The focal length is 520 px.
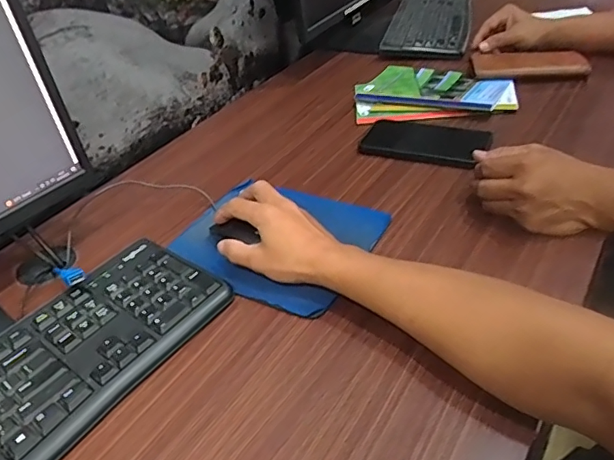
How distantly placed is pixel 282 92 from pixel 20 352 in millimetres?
609

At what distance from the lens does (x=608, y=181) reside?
498 mm

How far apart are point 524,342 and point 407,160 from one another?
34.8 centimetres

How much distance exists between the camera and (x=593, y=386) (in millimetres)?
334

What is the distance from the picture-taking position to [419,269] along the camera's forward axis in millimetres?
434

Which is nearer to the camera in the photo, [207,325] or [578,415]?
[578,415]

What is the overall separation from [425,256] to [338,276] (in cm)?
13.3

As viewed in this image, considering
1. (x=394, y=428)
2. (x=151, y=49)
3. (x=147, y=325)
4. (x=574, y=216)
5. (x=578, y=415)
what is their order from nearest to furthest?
(x=578, y=415)
(x=394, y=428)
(x=147, y=325)
(x=574, y=216)
(x=151, y=49)

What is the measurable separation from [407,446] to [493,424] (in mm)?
65

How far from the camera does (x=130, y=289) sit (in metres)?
0.50

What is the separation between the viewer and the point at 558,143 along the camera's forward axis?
706 mm

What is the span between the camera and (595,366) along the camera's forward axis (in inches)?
13.15

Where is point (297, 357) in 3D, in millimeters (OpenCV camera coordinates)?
(-8, 110, 445)

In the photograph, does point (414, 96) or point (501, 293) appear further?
point (414, 96)

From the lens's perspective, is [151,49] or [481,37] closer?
[151,49]

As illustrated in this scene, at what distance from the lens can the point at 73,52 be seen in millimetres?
671

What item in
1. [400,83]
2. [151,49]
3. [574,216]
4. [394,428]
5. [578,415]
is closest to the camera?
[578,415]

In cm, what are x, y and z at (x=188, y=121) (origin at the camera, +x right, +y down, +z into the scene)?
(-19.9, -18.3, 86.6)

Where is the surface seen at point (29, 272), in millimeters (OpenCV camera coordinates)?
(-309, 47, 571)

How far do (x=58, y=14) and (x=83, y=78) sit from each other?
82mm

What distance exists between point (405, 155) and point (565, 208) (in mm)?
219

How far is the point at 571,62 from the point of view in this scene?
0.82 m

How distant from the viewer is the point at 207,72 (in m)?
0.87
